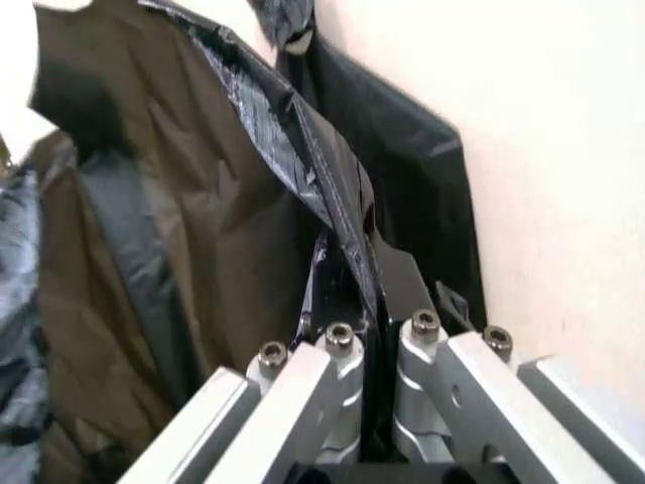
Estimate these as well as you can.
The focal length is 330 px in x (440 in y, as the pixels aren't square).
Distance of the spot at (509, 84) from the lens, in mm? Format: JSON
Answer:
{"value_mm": 322}
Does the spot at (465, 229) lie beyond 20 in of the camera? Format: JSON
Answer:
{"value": false}
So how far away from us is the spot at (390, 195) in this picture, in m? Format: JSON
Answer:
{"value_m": 0.360}
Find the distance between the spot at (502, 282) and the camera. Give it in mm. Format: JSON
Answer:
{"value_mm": 383}
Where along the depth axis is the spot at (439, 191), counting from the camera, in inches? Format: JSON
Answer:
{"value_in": 13.5}
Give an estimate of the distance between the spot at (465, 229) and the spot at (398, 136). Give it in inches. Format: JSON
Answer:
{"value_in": 4.1}
